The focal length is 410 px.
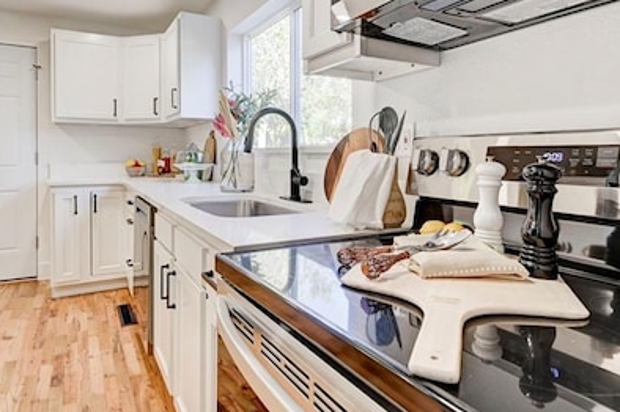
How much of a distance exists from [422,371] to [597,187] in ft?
1.92

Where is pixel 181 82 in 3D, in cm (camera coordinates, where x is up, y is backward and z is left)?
(96, -304, 99)

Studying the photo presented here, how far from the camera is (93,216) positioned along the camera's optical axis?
327cm

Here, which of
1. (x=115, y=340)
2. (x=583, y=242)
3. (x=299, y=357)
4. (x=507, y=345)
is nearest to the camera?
(x=507, y=345)

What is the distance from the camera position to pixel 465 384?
0.41m

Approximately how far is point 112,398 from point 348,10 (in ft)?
6.41

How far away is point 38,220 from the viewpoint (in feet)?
12.0

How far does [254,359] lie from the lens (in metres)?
0.72

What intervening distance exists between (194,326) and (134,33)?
11.7 ft

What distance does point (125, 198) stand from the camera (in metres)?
3.36

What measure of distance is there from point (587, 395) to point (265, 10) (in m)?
2.52

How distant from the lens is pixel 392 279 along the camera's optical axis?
0.70 m

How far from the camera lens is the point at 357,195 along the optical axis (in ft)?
3.76

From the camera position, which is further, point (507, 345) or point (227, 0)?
point (227, 0)

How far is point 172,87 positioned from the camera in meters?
3.20

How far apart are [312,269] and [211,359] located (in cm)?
56

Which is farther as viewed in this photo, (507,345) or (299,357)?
(299,357)

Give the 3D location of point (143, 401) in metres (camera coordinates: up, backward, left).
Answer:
(-0.88, -1.93, 0.76)

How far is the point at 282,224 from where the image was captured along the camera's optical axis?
131 centimetres

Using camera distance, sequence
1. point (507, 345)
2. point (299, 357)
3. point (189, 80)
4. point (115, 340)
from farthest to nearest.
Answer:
point (189, 80) → point (115, 340) → point (299, 357) → point (507, 345)

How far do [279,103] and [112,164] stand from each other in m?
2.29

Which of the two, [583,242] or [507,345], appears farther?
[583,242]

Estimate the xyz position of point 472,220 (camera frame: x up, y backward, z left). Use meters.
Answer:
(-0.03, -0.99, -0.38)
